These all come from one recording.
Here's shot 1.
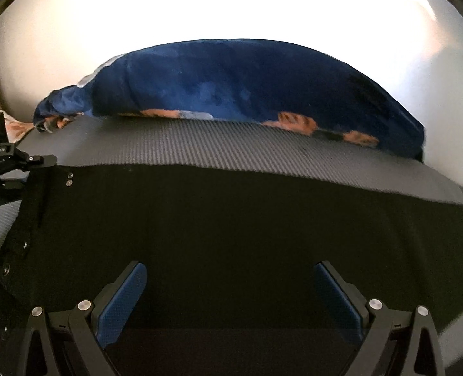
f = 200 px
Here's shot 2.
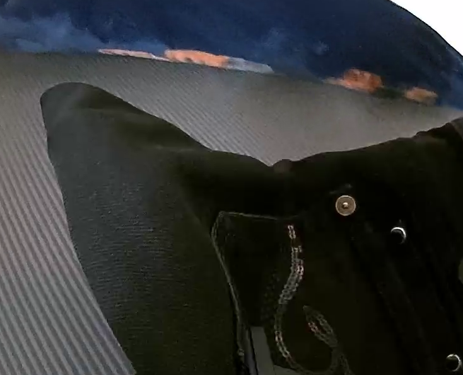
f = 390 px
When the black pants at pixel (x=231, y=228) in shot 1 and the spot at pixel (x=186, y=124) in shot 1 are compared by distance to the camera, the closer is the black pants at pixel (x=231, y=228) in shot 1.
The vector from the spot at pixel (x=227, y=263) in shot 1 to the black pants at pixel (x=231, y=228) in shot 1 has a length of 31 mm.
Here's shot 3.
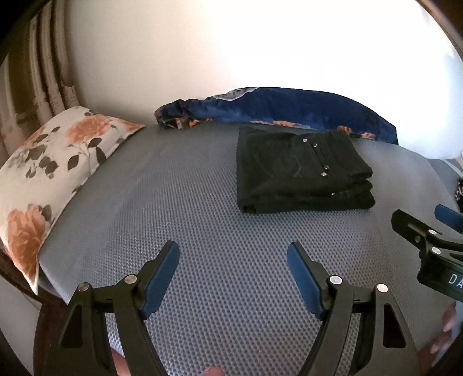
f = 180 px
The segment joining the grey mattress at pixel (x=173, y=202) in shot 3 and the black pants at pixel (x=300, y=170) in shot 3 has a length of 233 mm.
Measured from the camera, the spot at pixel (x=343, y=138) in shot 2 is 361 mm away.
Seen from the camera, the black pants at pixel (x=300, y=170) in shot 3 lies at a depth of 300 mm.
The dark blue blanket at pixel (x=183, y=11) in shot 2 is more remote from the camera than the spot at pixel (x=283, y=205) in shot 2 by 179 mm.
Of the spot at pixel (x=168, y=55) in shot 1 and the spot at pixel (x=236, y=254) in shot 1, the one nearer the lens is the spot at pixel (x=236, y=254) in shot 1.
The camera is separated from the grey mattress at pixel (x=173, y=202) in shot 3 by 304 mm.
